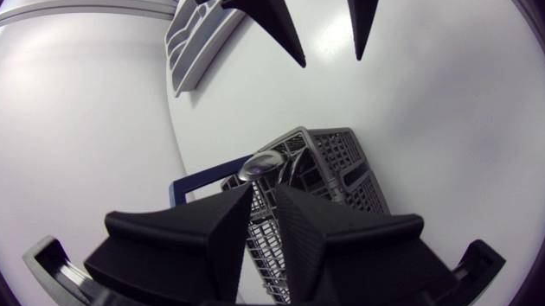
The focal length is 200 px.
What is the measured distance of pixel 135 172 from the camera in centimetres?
50.4

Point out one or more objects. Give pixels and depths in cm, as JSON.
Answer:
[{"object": "steel spoon", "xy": [261, 164], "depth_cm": 15.6}, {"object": "grey drawer organizer", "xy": [190, 41], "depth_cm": 40.7}]

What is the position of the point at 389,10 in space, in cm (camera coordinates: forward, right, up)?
(16.9, 15.6, 18.0)

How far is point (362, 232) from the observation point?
4.0cm

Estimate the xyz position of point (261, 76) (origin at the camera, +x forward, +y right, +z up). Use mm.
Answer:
(333, -19, 137)

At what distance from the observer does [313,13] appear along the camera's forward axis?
9.54 inches

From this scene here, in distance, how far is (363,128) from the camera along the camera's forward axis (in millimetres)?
231

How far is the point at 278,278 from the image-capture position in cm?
19.8

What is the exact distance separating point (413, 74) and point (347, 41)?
100mm

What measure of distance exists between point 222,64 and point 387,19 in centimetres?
35.1

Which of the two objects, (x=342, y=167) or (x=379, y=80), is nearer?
(x=342, y=167)

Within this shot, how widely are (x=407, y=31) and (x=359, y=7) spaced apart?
148 mm

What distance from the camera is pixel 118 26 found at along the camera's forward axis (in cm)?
64.1

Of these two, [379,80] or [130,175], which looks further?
[130,175]

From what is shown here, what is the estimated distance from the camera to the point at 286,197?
8.4 centimetres

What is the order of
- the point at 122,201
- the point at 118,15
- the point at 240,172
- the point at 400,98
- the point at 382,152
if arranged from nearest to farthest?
the point at 240,172 < the point at 400,98 < the point at 382,152 < the point at 122,201 < the point at 118,15

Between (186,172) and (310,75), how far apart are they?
1.686 feet

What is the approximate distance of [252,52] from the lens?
339 millimetres
